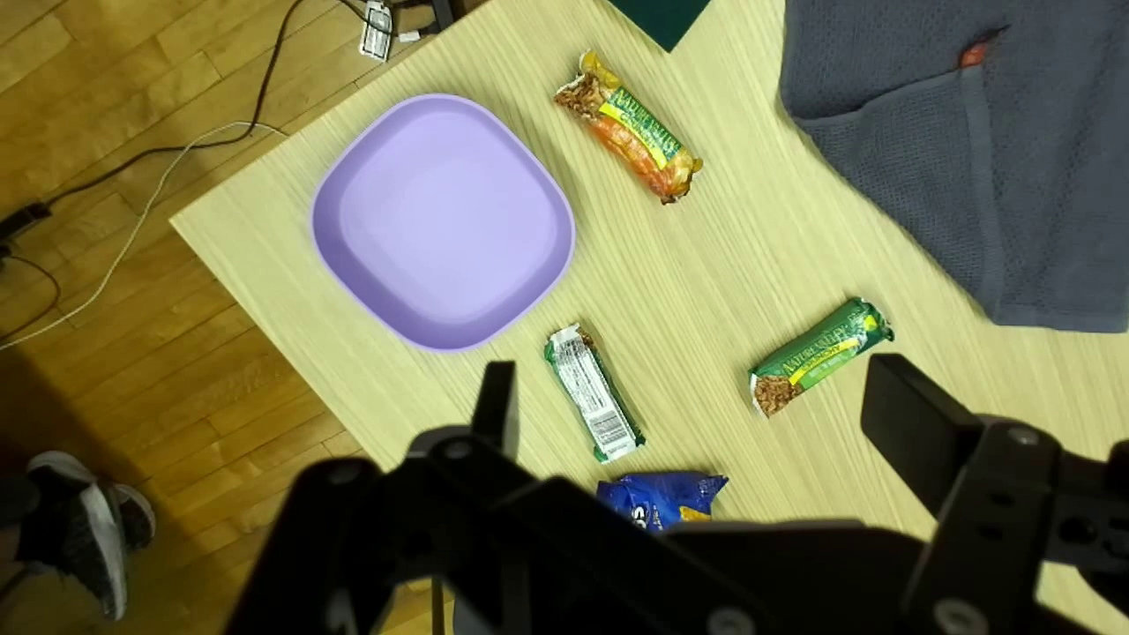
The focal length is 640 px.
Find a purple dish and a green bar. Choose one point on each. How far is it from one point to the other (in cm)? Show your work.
Purple dish: pixel (454, 220), depth ≈ 52.5 cm
Green bar: pixel (819, 357), depth ≈ 55.4 cm
Difference across the image ≈ 32.9 cm
Depth difference = 55.4 - 52.5 = 2.9 cm
Total distance = sqrt(difference across the image^2 + depth difference^2) = sqrt(32.9^2 + 2.9^2) = 33.0 cm
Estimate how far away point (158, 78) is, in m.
1.149
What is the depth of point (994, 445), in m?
0.107
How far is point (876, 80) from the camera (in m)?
0.492
